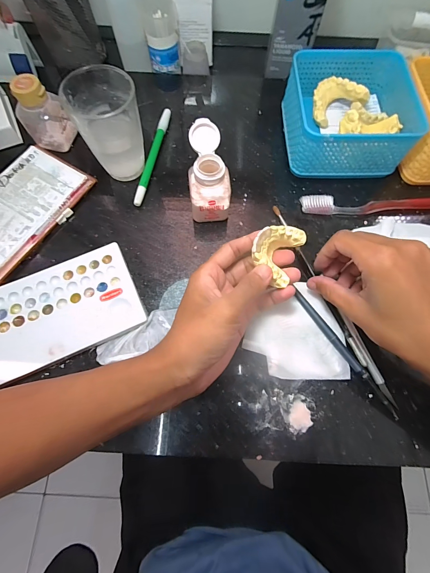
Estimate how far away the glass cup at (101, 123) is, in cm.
29.8
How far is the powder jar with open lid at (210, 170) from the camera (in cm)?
29.1
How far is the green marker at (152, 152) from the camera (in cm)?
34.0
